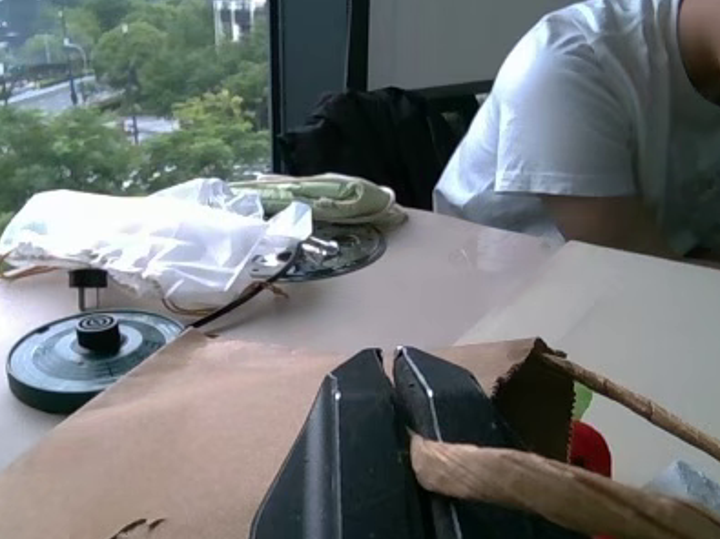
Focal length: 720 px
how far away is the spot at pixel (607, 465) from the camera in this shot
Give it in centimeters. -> 31.2 cm.
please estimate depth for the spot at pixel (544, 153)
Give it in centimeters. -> 90.1 cm.
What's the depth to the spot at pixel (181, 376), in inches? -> 6.5 in.
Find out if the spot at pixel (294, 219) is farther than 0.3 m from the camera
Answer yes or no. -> Yes.
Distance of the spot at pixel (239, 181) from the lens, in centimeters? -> 75.1 cm.
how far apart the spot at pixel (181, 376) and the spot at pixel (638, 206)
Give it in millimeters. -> 859 mm.
